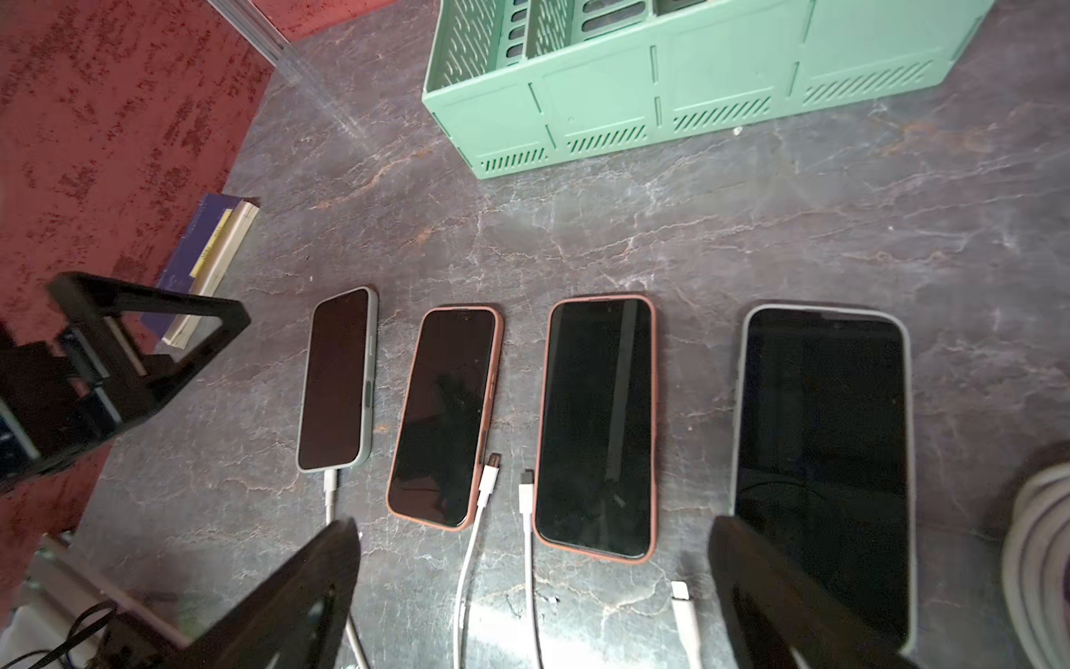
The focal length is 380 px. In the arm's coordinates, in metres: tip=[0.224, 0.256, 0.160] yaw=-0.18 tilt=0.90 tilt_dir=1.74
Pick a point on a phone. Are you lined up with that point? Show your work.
Phone: pixel (436, 468)
Spot straight below the gripper: (626, 508)
Error right in the picture ≈ -0.133 m
Error up in the picture ≈ 0.021 m
Picture right, in the arm's axes = (cos(yaw), sin(yaw)) = (cos(-0.18), sin(-0.18)) = (0.984, -0.179)
Picture up, in the arm's axes = (-sin(yaw), cos(yaw)) = (0.179, 0.984)
Move = error right × picture right + error up × picture up = -0.133 × (0.984, -0.179) + 0.021 × (0.179, 0.984) = (-0.127, 0.044) m
New position = tip + move = (0.224, 0.256) + (-0.127, 0.044) = (0.097, 0.300) m
Distance to move = √((-0.127)² + 0.044²) = 0.134 m
Lined up (within 0.02 m)? 0.134 ≥ 0.02, so no
